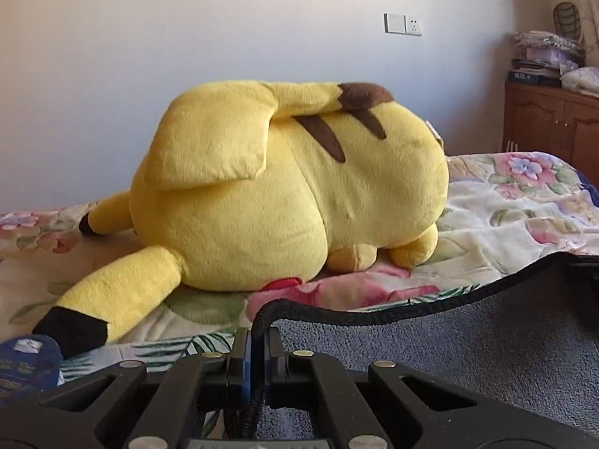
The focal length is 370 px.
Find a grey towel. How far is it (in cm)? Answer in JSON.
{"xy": [482, 354], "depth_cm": 18.5}
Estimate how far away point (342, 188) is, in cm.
39.3
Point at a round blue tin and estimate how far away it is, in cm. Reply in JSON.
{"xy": [15, 373], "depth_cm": 17.8}
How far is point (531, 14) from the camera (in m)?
1.192
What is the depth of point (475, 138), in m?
1.469
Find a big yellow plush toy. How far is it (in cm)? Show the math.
Position in the image: (282, 184)
Edges: (199, 86), (251, 291)
Apparent span = sqrt((251 - 199)**2 + (291 - 86)**2) = 211 px
Actual span ~ 22.1 cm
Depth = focal length * actual span / apparent span = 370 * 22.1 / 211 = 38.8 cm
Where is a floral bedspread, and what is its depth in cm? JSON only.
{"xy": [522, 204], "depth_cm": 57.0}
